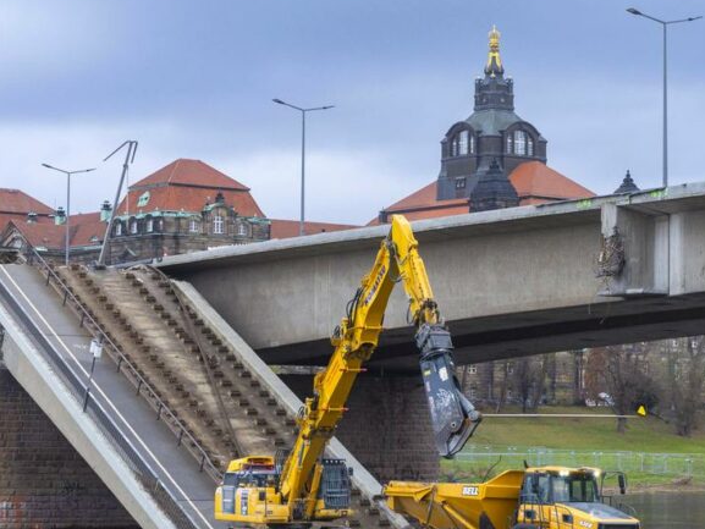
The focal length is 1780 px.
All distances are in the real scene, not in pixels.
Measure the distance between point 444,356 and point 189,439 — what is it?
15.2 m

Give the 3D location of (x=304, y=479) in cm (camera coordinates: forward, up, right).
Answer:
(3988, -482, -107)

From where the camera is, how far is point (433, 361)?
3463 cm

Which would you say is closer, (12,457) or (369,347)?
(369,347)

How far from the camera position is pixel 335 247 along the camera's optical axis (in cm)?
5384

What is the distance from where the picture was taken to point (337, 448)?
4795cm

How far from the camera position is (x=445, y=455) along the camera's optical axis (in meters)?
34.4

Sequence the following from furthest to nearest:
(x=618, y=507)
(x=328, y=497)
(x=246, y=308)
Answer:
(x=246, y=308) > (x=328, y=497) > (x=618, y=507)

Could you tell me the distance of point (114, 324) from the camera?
2230 inches

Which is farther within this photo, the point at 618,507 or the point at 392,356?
the point at 392,356

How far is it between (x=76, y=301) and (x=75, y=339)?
3496 millimetres

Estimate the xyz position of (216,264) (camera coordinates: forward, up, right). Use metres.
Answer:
(59.32, 0.00, -4.50)

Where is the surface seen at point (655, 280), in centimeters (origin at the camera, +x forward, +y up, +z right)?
(4359, -39, 746)

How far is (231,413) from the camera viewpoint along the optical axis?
5148cm

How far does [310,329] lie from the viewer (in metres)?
55.3

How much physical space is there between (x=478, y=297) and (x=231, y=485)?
10480 millimetres

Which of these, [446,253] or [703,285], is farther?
[446,253]

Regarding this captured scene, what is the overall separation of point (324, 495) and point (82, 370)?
1356 centimetres

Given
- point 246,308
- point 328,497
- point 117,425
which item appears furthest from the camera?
point 246,308

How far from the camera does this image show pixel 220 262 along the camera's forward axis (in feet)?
193

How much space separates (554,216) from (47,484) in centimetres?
1946

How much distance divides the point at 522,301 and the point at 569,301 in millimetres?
1920

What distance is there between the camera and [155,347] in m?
55.0
